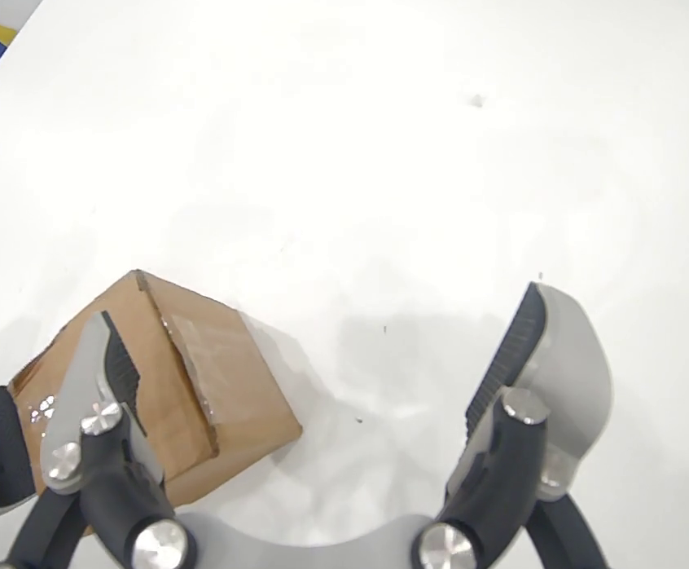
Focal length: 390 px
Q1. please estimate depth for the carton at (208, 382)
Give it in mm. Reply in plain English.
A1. Relative to the camera, the carton at (208, 382) sits at a depth of 137 millimeters.

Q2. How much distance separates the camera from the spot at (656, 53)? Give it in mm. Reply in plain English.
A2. The estimated depth of the spot at (656, 53) from the camera is 210 millimeters.

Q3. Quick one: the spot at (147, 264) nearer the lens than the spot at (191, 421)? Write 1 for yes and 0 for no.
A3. 0

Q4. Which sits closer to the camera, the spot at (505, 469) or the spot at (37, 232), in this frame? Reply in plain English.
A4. Looking at the spot at (505, 469) and the spot at (37, 232), what sits nearer the lens is the spot at (505, 469).

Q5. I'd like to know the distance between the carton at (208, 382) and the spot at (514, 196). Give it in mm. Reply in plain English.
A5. The distance separating the carton at (208, 382) and the spot at (514, 196) is roughly 171 millimeters.

